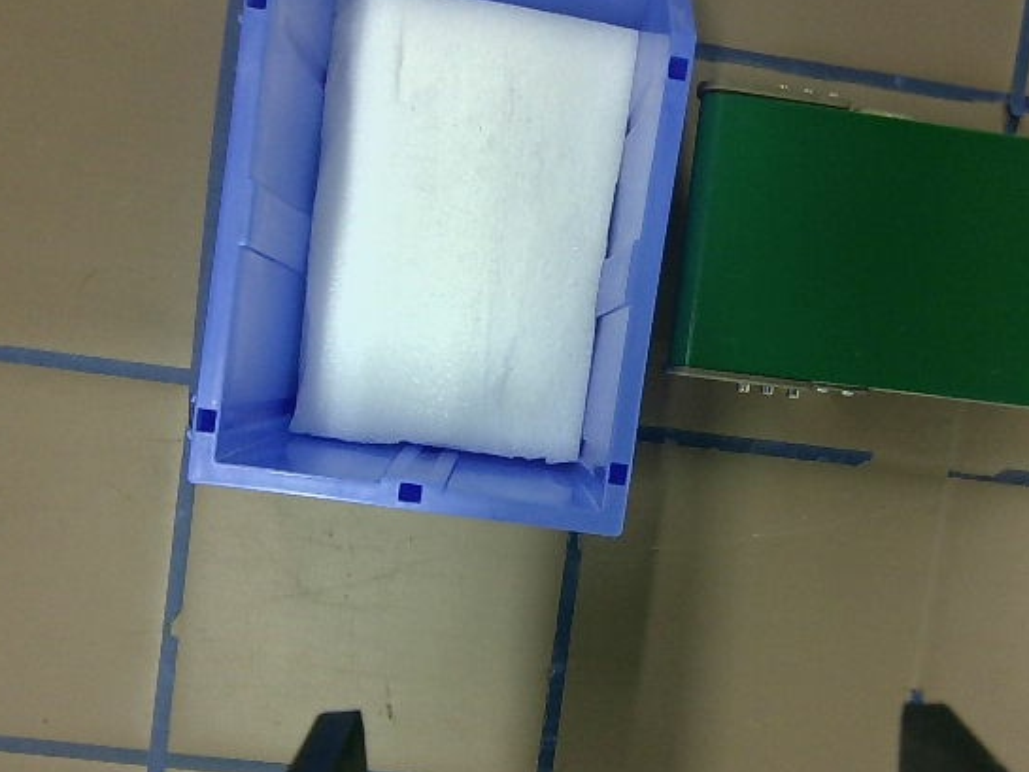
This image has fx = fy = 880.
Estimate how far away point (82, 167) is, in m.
0.515
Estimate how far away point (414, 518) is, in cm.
54.4
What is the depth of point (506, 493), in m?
0.420
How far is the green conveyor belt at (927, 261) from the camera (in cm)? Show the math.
True size ~ 14.6 cm
Edges: (914, 392), (942, 127)
Size in pixels = sqrt((942 - 914)**2 + (392 - 127)**2) = 266 px
Depth = focal length * true size / size in pixels = 880 * 14.6 / 266 = 48.3 cm
